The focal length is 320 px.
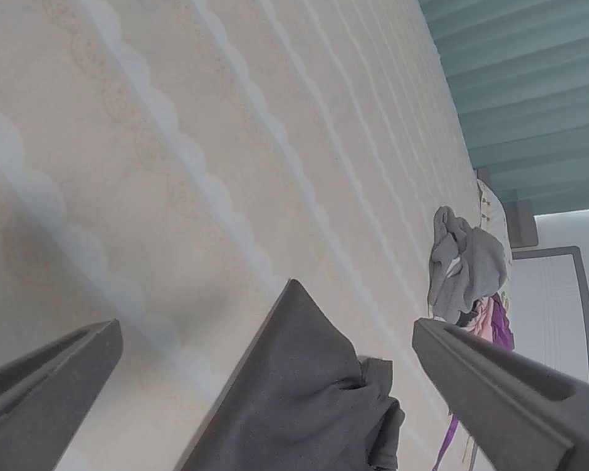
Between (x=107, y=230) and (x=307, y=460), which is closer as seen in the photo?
(x=107, y=230)

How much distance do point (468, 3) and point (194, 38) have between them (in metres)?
1.504

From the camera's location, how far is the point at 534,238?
58.20 inches

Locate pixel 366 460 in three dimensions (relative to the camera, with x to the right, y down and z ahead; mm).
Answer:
(77, 238, 307)

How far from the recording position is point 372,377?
1.029 ft

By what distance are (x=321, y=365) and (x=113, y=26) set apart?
251 millimetres

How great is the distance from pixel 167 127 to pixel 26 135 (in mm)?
73

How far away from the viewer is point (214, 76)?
0.183 m

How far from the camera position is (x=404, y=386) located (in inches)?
16.84

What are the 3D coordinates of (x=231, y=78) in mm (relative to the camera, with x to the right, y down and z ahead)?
(-42, -104, 195)

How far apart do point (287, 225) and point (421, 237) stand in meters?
0.347

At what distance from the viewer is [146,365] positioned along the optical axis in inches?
5.74

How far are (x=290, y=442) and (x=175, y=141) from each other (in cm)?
20.6

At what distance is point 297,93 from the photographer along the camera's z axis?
0.254 meters

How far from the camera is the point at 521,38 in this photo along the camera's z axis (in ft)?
3.527

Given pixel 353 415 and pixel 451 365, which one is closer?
pixel 451 365

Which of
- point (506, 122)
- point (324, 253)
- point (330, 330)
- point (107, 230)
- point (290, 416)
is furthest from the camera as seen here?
point (506, 122)

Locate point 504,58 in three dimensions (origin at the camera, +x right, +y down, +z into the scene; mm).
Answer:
(982, -756, 1174)

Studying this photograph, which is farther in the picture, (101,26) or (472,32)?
(472,32)

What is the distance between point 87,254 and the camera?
125 mm

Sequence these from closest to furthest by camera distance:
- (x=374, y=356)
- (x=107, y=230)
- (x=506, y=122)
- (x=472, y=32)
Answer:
1. (x=107, y=230)
2. (x=374, y=356)
3. (x=472, y=32)
4. (x=506, y=122)

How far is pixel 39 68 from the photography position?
0.102 metres

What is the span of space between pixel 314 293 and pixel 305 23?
0.253 metres
